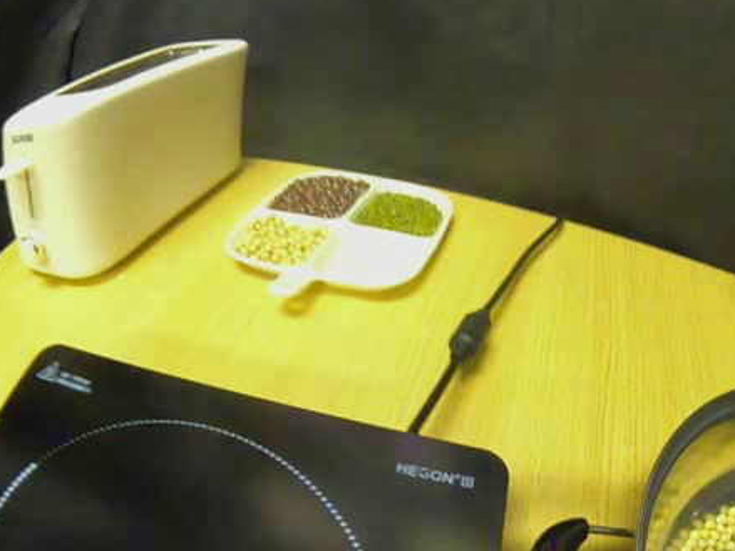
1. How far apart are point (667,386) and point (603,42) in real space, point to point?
roughly 0.312m
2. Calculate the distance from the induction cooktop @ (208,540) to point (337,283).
roughly 0.222m
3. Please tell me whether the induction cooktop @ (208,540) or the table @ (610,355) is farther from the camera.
the table
